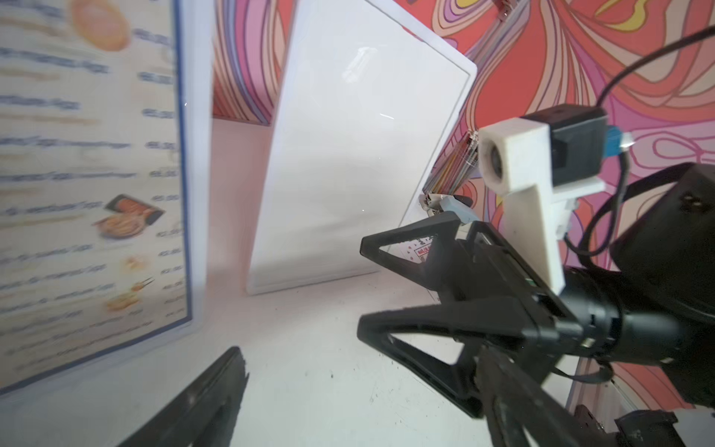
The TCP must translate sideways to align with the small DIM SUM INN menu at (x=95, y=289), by 17.9 centimetres left.
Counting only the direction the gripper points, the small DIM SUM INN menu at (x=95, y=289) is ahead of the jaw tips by 6.9 centimetres.
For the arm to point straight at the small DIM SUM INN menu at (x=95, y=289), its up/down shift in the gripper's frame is 2.8 centimetres down.
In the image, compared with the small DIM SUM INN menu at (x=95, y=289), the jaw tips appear lower.
